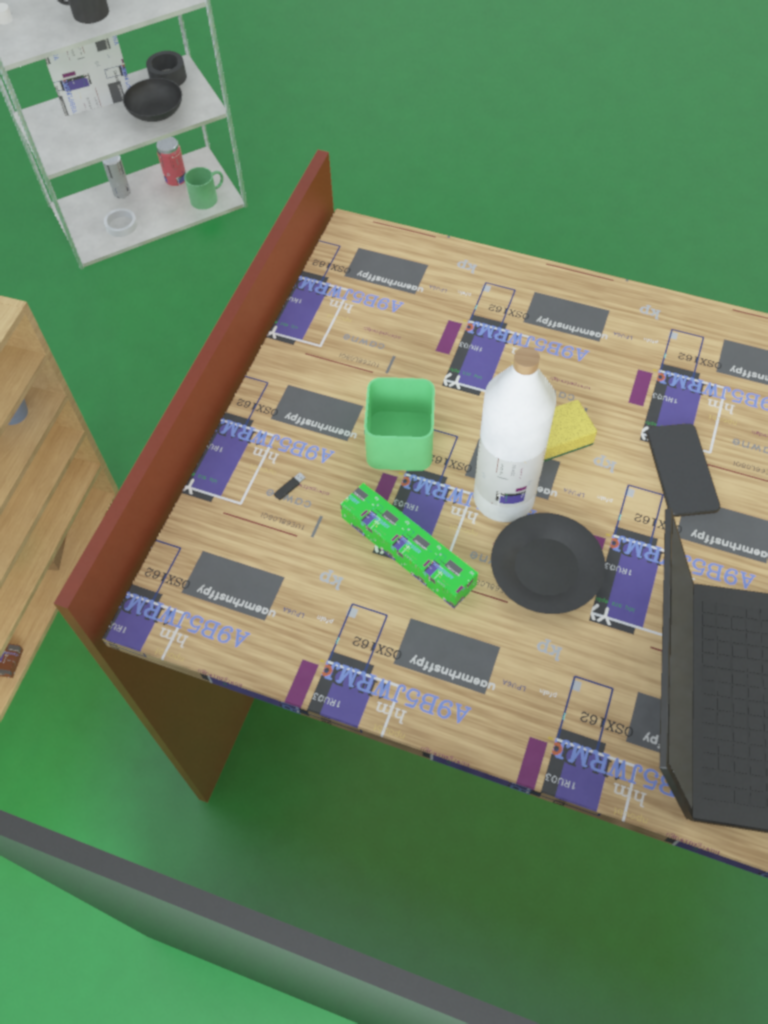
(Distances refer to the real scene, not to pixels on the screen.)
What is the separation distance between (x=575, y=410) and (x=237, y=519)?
518 millimetres

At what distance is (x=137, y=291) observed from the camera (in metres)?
2.788

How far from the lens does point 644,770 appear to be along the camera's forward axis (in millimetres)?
1200

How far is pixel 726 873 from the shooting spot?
1.962 meters

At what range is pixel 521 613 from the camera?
1309 millimetres

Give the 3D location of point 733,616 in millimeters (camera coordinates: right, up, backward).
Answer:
(462, -138, -1288)

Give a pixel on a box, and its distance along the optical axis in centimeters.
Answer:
(409, 545), 131.9 centimeters

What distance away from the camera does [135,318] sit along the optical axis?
2.737 metres

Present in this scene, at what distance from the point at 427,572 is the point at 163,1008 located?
113.9cm

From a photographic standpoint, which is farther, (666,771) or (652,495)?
(652,495)

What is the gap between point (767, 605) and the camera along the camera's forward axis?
1294 mm

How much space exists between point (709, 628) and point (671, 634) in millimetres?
211

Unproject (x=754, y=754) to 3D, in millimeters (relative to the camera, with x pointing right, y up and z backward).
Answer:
(454, -297, -1194)

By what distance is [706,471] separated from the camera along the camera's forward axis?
4.614 ft

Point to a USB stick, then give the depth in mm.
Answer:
(289, 486), 1408 mm

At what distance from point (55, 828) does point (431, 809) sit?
786mm

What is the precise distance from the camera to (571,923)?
6.301 feet

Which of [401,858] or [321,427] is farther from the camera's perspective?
[401,858]

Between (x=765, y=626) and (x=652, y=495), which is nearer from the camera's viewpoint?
(x=765, y=626)
